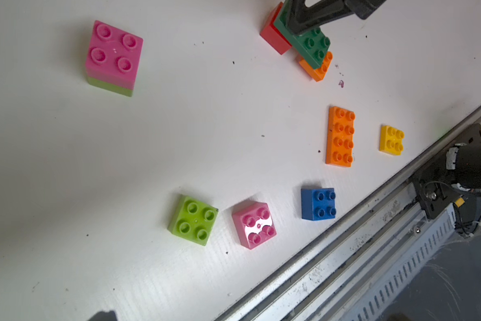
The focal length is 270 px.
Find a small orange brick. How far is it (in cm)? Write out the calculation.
Position in the image: (339, 117)
Edges: (339, 165), (342, 108)
Span in pixels = √((342 - 339)² + (165 - 108)²) = 57 px
Real span ≈ 6.3 cm
Depth = focal length · real span / span in pixels = 270 · 6.3 / 57 = 29.8 cm
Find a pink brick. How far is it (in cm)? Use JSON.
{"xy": [114, 46], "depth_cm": 18.8}
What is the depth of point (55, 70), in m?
0.203
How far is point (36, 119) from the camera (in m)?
0.197
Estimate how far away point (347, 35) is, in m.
0.336
